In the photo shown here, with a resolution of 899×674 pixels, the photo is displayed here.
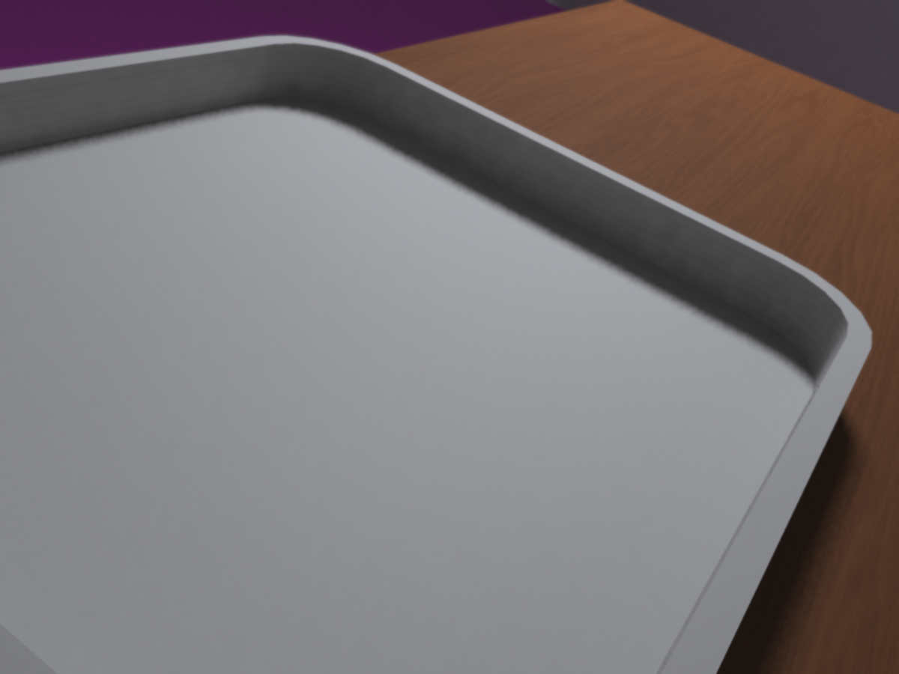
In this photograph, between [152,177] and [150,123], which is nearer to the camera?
[152,177]

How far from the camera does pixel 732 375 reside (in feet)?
0.914

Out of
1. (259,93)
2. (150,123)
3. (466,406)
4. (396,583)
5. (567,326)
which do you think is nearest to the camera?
(396,583)

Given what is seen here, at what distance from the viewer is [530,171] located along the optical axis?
341 mm

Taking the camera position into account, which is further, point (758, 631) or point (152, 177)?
point (152, 177)

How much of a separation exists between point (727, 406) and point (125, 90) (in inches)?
8.04

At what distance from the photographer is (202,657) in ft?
0.501

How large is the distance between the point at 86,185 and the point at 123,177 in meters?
0.012

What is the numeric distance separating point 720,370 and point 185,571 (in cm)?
17.2

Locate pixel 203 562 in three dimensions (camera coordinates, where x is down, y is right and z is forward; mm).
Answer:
(40, -44, 168)

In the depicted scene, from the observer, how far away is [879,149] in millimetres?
563

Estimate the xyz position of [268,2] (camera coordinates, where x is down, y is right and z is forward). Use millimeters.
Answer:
(-1244, -673, 3530)

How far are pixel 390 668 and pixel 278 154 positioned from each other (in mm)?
201

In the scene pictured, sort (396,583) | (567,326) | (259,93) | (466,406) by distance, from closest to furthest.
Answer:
(396,583) → (466,406) → (567,326) → (259,93)

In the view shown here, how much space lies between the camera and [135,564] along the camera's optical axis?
164 mm

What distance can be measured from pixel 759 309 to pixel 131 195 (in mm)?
200

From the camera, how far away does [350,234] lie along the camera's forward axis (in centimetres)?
28.5

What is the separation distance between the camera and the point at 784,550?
0.222 m

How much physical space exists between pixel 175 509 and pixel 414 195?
16.9cm

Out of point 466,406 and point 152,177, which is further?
point 152,177

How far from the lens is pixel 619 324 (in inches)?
11.22

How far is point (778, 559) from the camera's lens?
0.219 m

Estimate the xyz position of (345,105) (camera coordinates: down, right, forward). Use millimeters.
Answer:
(-90, -40, 370)
